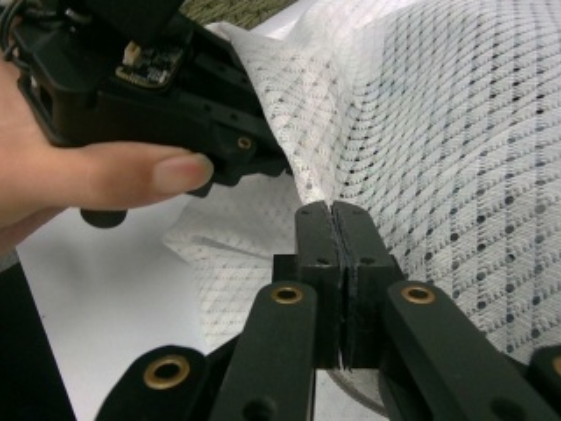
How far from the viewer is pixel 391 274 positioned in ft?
0.26

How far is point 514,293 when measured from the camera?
0.356ft

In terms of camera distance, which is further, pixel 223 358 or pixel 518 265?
pixel 518 265

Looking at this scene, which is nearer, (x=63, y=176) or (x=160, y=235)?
(x=63, y=176)

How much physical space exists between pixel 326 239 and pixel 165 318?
14.4 centimetres

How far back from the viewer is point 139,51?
12.5 centimetres

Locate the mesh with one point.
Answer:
[539,176]

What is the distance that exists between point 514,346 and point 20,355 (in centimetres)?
36.0

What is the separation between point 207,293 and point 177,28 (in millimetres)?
130

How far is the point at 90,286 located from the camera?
0.23 m

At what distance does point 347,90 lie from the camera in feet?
0.60

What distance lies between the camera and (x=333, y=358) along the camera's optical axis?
8.0cm

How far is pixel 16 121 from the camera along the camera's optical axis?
136mm

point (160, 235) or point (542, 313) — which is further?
point (160, 235)

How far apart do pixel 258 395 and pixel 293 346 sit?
0.035 feet

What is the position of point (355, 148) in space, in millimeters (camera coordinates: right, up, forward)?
(34, 28, 173)

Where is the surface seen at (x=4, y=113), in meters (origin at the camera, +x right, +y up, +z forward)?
(-0.098, 0.035, 0.138)

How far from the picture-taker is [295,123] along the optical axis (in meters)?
0.15
